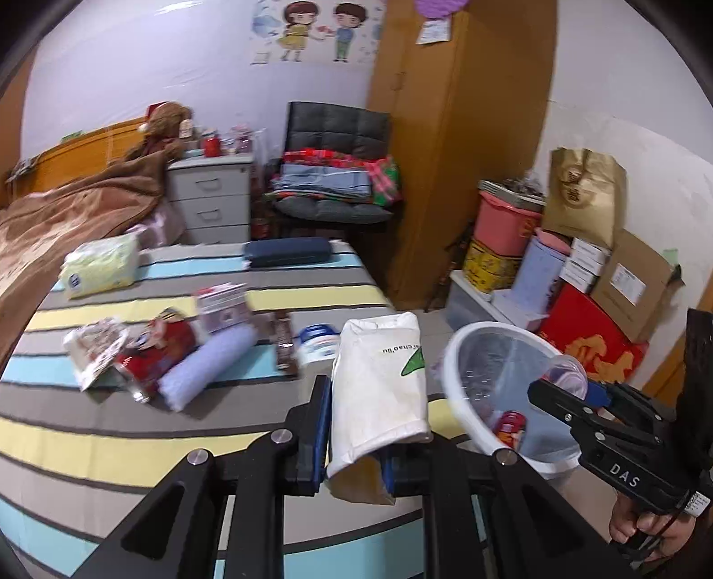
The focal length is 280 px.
I need to know which is nearer the camera, the point at (177, 177) or the point at (416, 442).
Pretty sure it's the point at (416, 442).
Between the point at (227, 202) and the point at (132, 347), which is at greater depth?
The point at (227, 202), by depth.
Can you measure the point at (416, 442) to the point at (227, 202)? Use inches.
Straight line: 46.5 in.
what is distance of the point at (213, 149) to the camera
Use inches.
Somewhere near 36.9 in.
Which one's nearer, the point at (550, 413) or the point at (557, 296)?
The point at (550, 413), by the look of it.
Calculate the distance from the point at (557, 296) to the point at (177, 177). Use inches.
They're about 60.1 in apart.
If I drew a straight line from the point at (213, 149) to the point at (132, 347), how long would it be? Use inches.
Around 42.4 in.
